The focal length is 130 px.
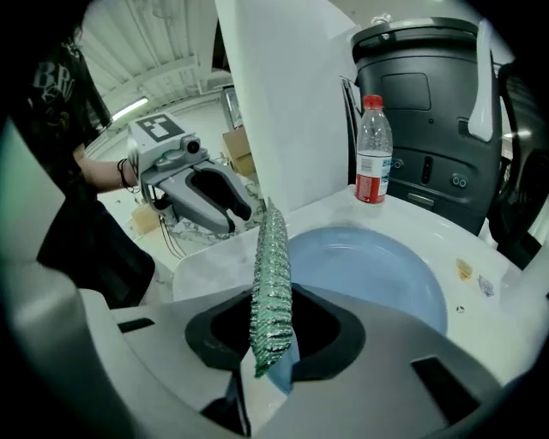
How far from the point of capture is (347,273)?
6.95 inches

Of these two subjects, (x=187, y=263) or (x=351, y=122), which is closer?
(x=187, y=263)

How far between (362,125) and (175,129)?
0.972 ft

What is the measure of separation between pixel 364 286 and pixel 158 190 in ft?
0.971

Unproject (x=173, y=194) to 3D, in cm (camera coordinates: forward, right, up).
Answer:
(11.8, -11.3, 2.9)

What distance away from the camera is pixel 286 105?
0.221 m

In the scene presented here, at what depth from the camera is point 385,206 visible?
236 millimetres

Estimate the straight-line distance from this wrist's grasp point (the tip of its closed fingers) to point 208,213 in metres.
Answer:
0.091

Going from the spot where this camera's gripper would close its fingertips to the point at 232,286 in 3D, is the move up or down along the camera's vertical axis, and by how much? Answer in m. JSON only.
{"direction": "down", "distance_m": 0.053}

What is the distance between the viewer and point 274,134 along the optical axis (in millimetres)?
245

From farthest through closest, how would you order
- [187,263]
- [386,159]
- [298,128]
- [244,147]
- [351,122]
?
[244,147] → [351,122] → [298,128] → [187,263] → [386,159]

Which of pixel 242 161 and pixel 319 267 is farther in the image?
pixel 242 161

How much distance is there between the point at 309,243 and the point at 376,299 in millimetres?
134

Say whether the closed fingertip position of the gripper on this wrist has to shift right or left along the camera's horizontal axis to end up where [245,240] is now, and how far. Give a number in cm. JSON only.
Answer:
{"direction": "left", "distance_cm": 5.6}

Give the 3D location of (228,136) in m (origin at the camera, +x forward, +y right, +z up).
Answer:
(1.074, -0.465, 0.809)

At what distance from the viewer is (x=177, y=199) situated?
11.9 cm

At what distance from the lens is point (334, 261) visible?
197 mm

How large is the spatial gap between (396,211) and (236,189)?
1.025ft

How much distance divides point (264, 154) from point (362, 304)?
381mm

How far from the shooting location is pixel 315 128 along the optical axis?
272 mm

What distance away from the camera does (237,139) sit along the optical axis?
3.634 feet

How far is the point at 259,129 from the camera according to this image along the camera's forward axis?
287 millimetres

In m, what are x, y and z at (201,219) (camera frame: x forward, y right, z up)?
(0.129, -0.083, 0.001)

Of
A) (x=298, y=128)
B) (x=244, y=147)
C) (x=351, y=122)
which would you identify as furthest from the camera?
(x=244, y=147)

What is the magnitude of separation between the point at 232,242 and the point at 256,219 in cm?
40.8

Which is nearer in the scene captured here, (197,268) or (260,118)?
(197,268)

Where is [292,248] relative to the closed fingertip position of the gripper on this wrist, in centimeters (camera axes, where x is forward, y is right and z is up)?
(11.1, 3.3, 0.6)
